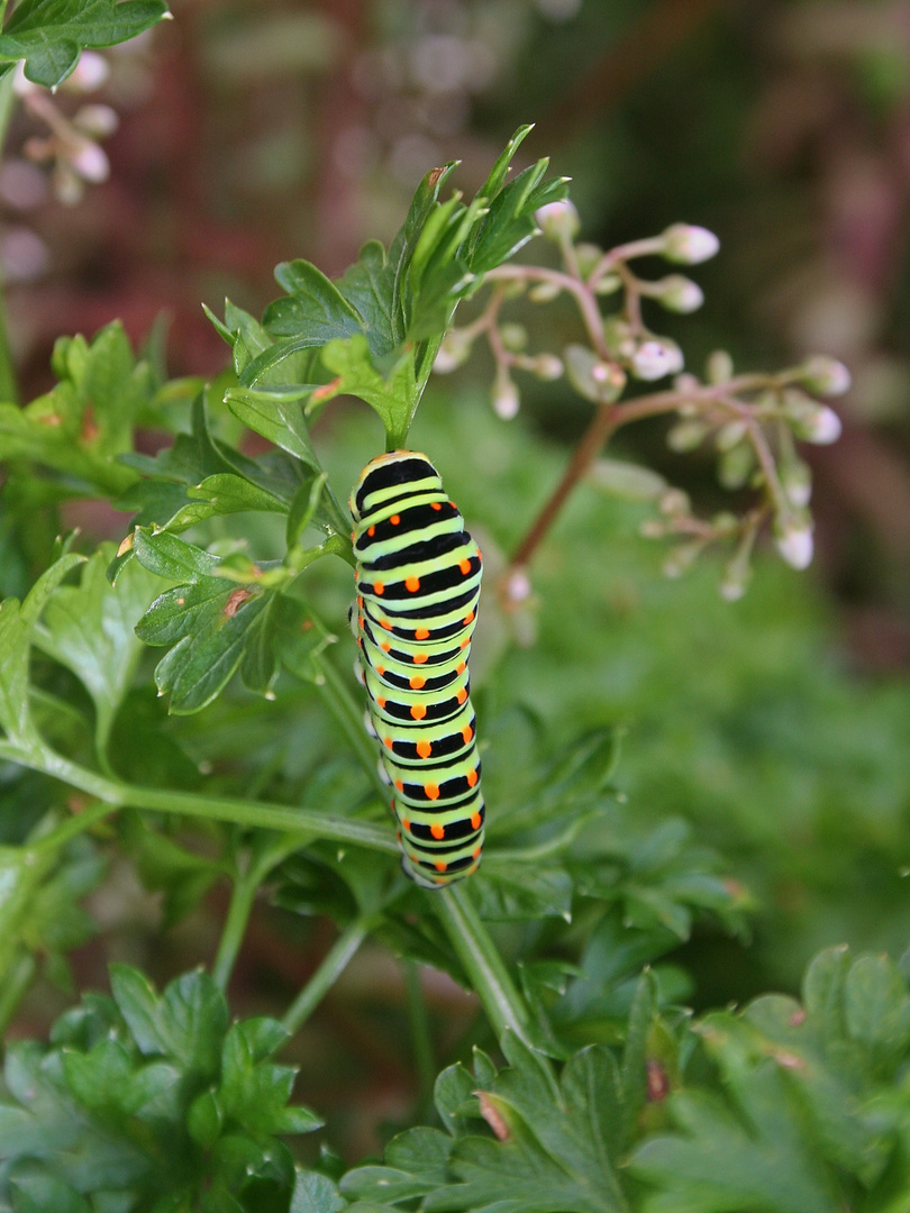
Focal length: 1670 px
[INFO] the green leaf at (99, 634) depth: 15.6 cm.
